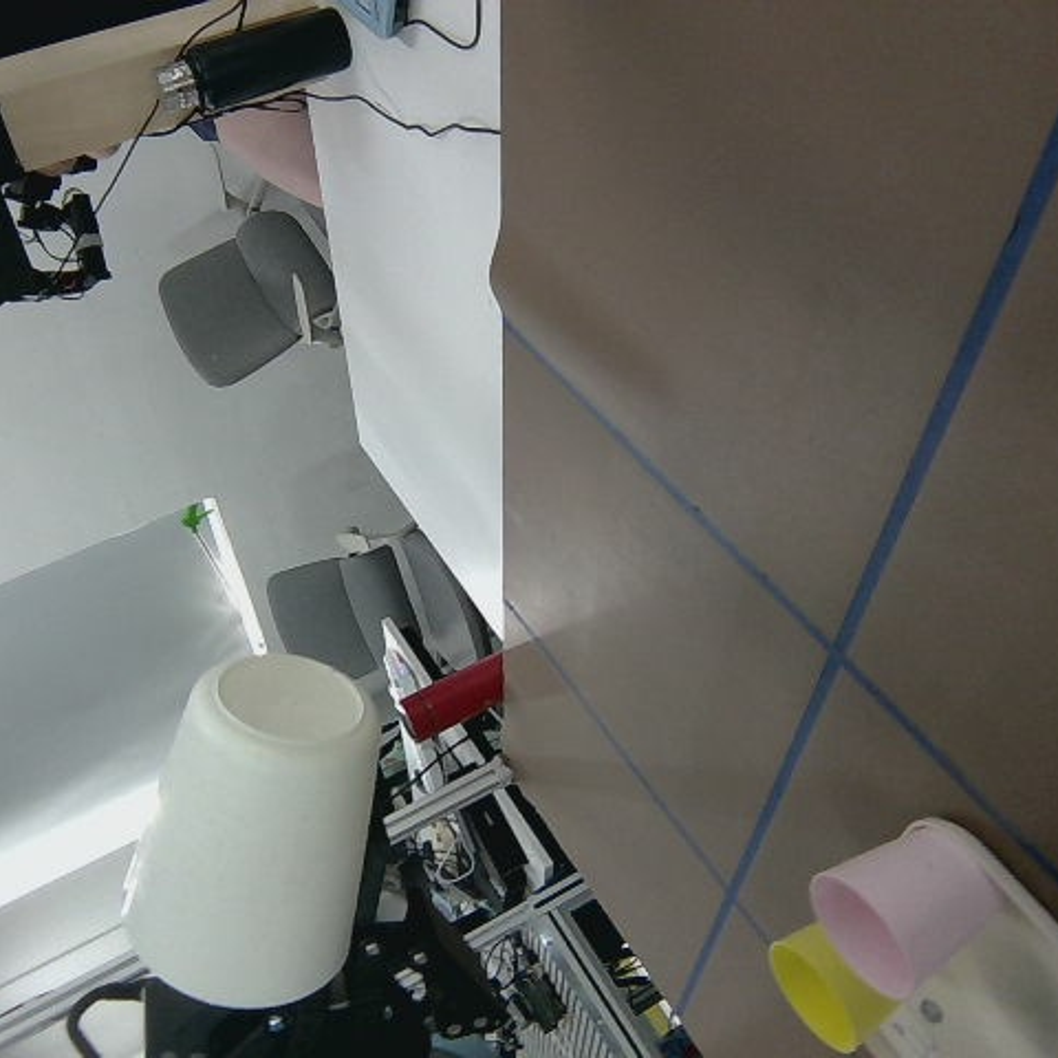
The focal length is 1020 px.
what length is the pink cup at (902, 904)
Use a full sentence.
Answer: End to end, the pink cup at (902, 904) spans about 99 mm.
